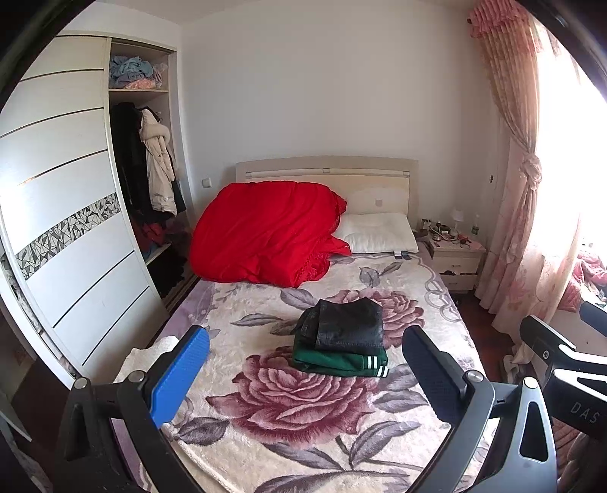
is the camera less than 700 mm away from the spot at pixel x=257, y=259
Answer yes or no.
Answer: No.
Give the depth of the spot at pixel x=319, y=264 relative to the camera. Measure in mm.
Answer: 1303 mm.
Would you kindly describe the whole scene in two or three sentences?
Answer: A bed with a pale headboard stands against a white wall, covered with a floral bedspread and holding a red bundle of bedding, a white pillow and a small stack of folded clothes. A partly open wardrobe with hanging clothes is on the left, and a cluttered nightstand and pink curtains by a bright window are on the right. Dark gripper arms reach in from the bottom of the view.
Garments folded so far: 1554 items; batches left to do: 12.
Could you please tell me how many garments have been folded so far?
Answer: 1554 items
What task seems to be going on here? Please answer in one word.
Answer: Folding
I'd like the distance from the camera to the folded green striped garment at x=338, y=362. Measure in mm.
Answer: 739 mm.
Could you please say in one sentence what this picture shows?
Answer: It shows a bedroom seen from between gripper arms, with folded clothes resting on a flower-patterned bed.
